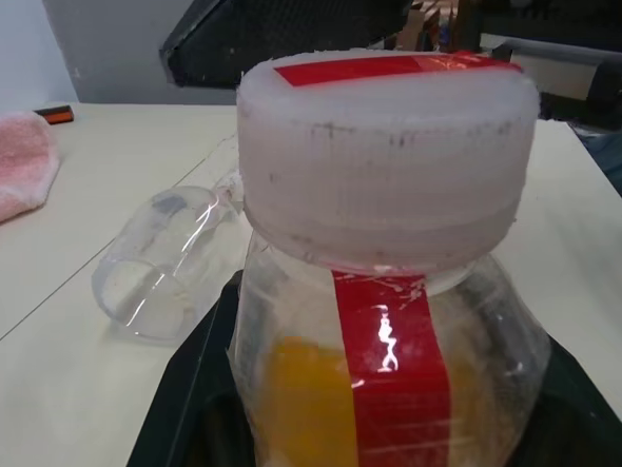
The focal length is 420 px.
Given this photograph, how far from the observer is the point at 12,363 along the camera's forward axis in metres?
0.24

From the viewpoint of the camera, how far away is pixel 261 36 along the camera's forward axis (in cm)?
7.7

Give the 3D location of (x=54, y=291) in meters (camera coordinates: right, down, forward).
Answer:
(-0.177, 0.040, 0.288)

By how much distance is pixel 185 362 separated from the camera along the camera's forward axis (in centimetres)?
6.5

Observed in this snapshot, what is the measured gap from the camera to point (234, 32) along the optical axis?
0.243 feet

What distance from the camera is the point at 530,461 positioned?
0.06 meters

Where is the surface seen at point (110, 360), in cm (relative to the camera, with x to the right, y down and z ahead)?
(-11.2, 7.1, 23.3)

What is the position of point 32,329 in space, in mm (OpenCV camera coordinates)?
(-173, 60, 258)

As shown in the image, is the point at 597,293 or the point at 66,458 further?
the point at 597,293

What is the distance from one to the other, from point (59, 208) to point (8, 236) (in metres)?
0.05

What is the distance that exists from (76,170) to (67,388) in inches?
12.86

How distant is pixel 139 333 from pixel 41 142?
34.0 centimetres

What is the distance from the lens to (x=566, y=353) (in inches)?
2.72

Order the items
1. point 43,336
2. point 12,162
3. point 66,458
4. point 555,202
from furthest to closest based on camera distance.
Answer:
point 12,162 → point 555,202 → point 43,336 → point 66,458

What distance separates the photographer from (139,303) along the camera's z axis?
0.874ft

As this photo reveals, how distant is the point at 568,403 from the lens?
0.06m

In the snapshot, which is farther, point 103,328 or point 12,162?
point 12,162

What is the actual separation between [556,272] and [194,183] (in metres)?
0.33

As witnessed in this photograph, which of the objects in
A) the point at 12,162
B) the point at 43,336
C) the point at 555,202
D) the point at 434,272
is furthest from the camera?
the point at 12,162

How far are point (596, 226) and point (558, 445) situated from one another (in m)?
0.32

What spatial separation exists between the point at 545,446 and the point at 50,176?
505 mm

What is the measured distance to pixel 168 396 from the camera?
60 millimetres

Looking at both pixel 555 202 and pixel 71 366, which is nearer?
pixel 71 366
